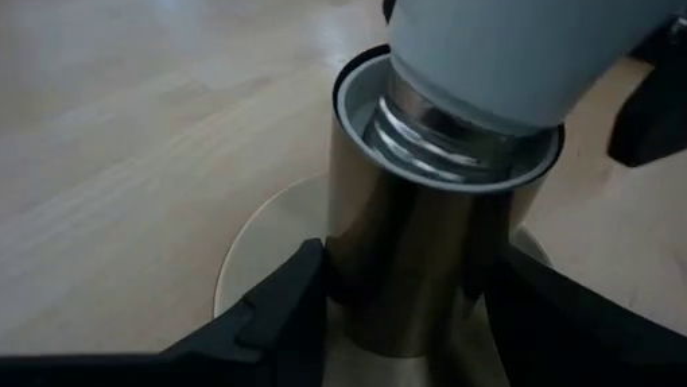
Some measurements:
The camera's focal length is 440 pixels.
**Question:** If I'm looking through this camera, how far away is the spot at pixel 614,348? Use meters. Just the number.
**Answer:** 0.058

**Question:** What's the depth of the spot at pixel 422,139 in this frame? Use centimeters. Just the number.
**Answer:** 7.0

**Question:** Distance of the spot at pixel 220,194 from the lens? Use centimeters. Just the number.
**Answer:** 18.1

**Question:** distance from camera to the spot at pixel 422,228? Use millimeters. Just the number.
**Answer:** 76

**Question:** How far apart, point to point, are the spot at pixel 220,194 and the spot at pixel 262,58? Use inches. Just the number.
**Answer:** 4.6

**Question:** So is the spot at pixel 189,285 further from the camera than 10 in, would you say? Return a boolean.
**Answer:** false

